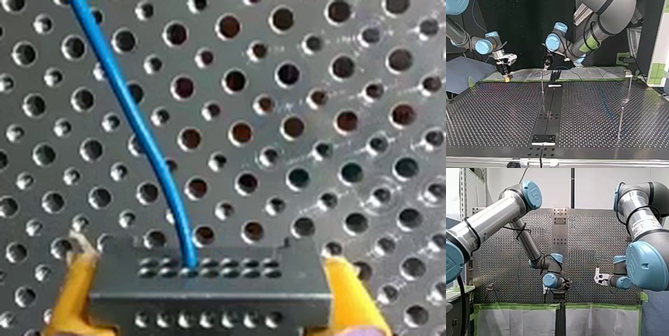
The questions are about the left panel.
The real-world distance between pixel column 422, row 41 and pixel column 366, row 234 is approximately 8 centimetres.
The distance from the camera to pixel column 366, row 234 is 26 centimetres.
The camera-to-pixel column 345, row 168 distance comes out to 26 centimetres.
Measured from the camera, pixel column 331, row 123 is 25 centimetres away.
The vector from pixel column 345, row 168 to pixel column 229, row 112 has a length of 5 centimetres.
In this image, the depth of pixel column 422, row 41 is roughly 24 centimetres.
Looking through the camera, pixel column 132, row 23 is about 25 centimetres away.
